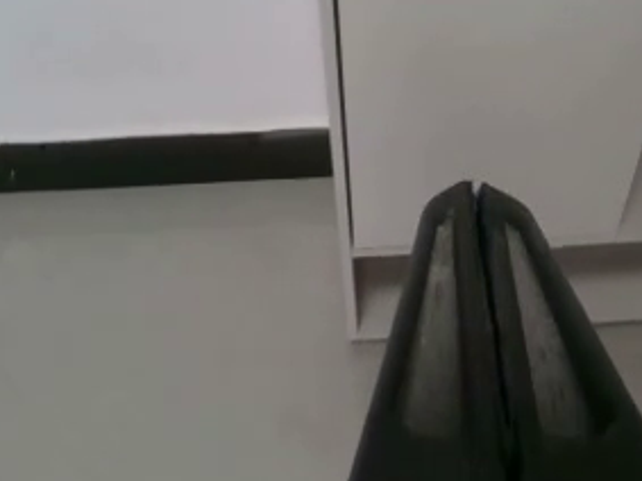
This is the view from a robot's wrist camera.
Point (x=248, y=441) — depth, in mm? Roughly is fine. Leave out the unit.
766
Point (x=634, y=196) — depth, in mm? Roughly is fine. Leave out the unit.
751
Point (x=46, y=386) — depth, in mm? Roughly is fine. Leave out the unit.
825
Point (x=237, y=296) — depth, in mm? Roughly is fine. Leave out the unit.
876
